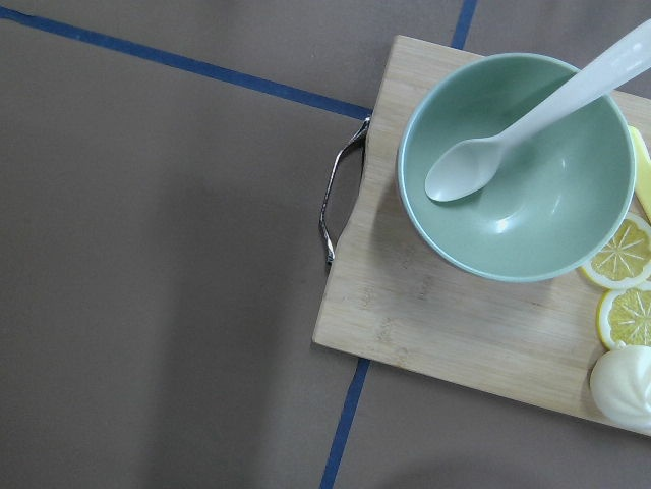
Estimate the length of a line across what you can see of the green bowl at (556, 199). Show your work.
True size ≈ 13.6 cm
Edges: (428, 94), (604, 243)
Size in pixels = √((604 − 428)² + (243 − 94)²) = 231 px
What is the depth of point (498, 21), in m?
0.360
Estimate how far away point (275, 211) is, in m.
0.364
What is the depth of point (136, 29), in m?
0.370
